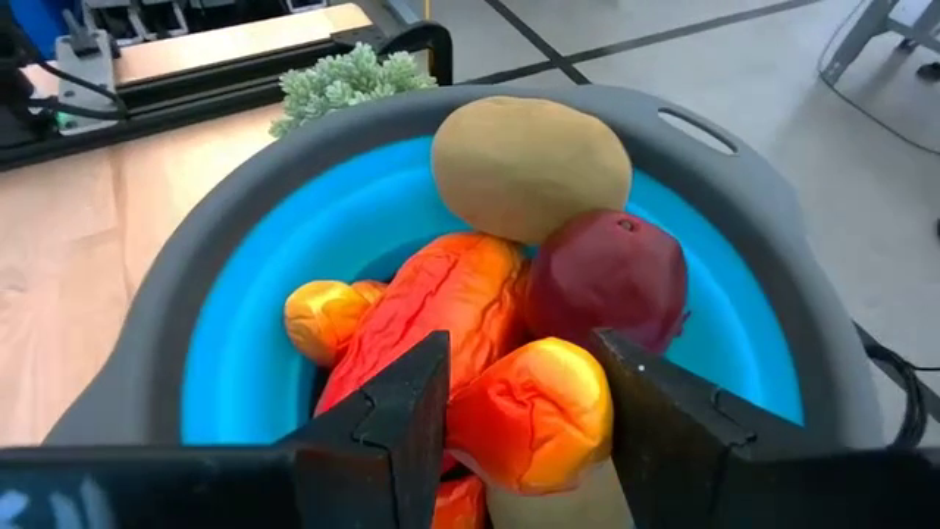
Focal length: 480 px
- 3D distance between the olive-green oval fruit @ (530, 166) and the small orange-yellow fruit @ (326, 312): 8.3cm
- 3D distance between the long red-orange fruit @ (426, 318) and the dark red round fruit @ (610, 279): 6.0cm
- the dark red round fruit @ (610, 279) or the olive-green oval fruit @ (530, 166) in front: the dark red round fruit
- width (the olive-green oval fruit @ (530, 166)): 6.8cm
